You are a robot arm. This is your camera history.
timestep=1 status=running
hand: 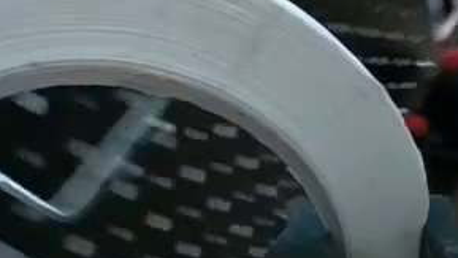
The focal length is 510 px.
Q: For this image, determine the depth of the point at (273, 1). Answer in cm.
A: about 7.8cm
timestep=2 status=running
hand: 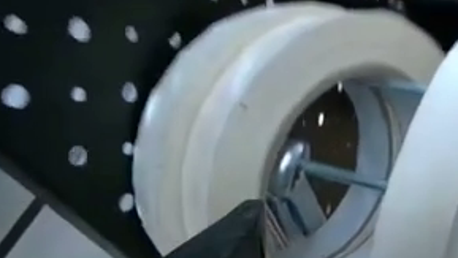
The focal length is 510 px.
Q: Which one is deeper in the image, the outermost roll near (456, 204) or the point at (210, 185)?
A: the point at (210, 185)
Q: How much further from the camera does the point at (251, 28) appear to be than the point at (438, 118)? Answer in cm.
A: about 3.6cm
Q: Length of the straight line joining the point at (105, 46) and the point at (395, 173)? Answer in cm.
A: about 9.3cm
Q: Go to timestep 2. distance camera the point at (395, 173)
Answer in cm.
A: about 13.1cm
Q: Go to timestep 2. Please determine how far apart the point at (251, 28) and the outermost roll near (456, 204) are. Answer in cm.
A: about 8.6cm
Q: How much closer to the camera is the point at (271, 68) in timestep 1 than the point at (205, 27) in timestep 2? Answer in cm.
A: 11.4cm
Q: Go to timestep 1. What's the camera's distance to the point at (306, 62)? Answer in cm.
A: about 7.9cm
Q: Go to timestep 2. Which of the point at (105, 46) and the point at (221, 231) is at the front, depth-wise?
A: the point at (221, 231)
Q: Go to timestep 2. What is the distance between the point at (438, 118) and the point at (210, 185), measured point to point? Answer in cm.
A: about 6.7cm
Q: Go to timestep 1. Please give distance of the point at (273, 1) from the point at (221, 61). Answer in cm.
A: about 1.2cm
